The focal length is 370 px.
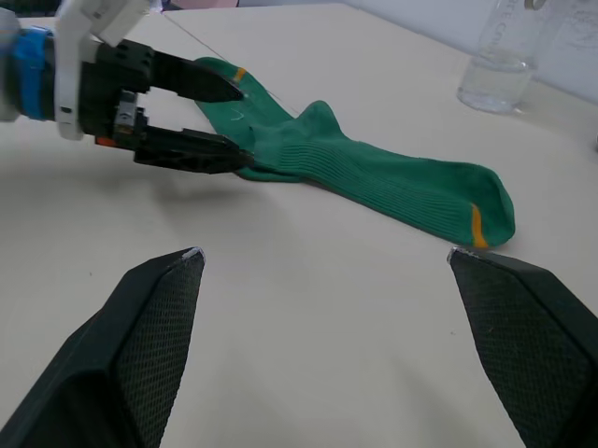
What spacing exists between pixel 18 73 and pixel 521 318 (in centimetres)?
25.2

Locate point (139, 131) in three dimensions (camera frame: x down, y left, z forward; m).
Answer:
(-0.054, 0.092, 0.210)

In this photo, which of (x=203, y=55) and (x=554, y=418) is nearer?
(x=554, y=418)

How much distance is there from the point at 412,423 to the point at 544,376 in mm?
108

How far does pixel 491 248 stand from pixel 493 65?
297 millimetres

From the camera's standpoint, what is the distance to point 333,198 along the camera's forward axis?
0.277 metres

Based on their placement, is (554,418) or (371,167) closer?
(554,418)

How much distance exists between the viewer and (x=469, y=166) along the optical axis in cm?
30.2

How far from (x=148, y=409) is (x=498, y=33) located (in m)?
0.517

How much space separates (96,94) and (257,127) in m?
0.144

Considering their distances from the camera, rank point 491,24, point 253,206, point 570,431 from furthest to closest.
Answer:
point 491,24 → point 253,206 → point 570,431

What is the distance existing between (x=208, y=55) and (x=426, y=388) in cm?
43.5

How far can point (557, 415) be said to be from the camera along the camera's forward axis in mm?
63

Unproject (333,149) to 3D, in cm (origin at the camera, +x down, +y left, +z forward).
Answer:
(-6.2, -2.9, 31.0)

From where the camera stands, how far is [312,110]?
0.340m

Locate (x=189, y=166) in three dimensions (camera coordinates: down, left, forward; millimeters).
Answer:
(-38, 73, 243)

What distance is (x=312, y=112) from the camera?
0.338m

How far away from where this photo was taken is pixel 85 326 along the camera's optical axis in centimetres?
6.3

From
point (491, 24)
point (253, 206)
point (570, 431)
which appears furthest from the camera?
point (491, 24)

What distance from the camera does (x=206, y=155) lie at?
0.239 meters

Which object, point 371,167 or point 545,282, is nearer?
point 545,282

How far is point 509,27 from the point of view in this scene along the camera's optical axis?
41.4 cm

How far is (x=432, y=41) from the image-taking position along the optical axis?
0.641m
